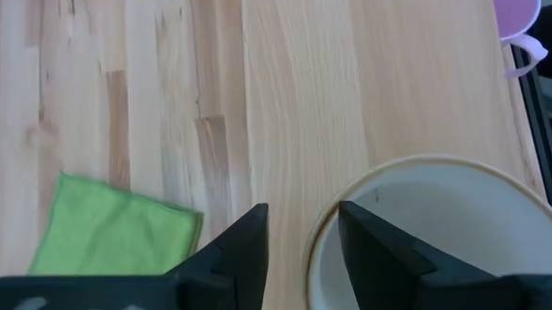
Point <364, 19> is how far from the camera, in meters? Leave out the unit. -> 0.246
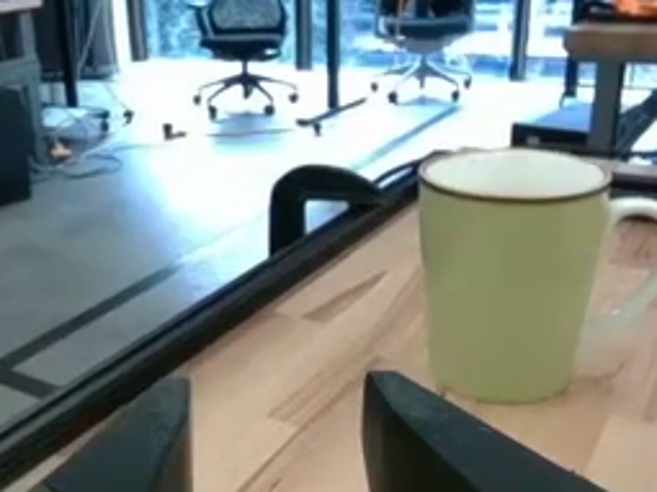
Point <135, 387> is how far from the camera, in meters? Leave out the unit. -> 0.461
